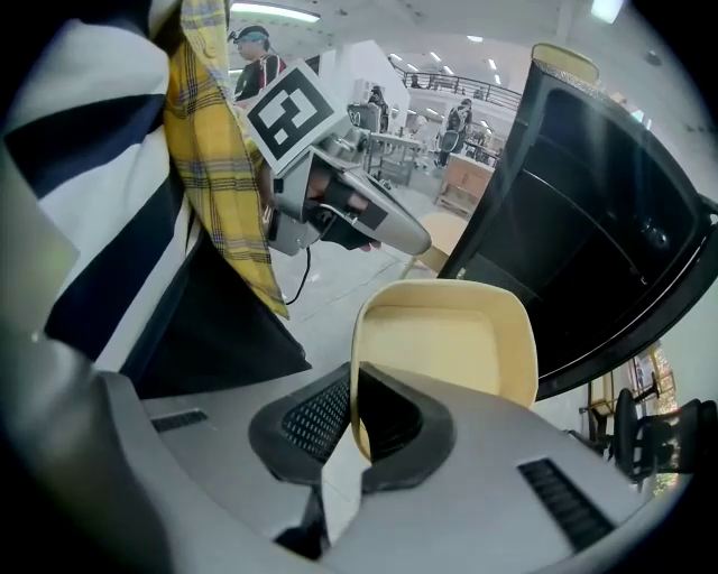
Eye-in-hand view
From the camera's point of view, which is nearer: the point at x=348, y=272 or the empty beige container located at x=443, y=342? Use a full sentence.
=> Looking at the point at x=348, y=272 and the empty beige container located at x=443, y=342, what sits nearer the lens is the empty beige container located at x=443, y=342.
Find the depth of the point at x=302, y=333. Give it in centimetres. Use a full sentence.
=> Measured from the camera, the point at x=302, y=333 is 79.0 cm away.
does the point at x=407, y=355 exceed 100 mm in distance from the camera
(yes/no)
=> Yes.
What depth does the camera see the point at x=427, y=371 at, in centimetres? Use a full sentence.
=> The camera sees the point at x=427, y=371 at a depth of 14.4 cm.
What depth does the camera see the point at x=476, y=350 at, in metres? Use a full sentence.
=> From where the picture was taken, the point at x=476, y=350 is about 0.149 m away.
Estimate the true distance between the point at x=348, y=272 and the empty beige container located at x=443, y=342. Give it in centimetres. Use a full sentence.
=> The 3D distance between the point at x=348, y=272 and the empty beige container located at x=443, y=342 comes to 91.9 cm.
